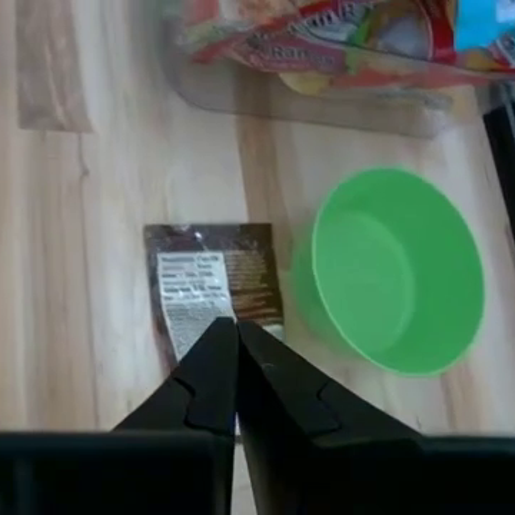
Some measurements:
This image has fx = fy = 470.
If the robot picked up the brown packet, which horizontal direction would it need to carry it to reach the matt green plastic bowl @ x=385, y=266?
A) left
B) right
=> B
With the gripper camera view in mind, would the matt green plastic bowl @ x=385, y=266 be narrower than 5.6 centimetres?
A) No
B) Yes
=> A
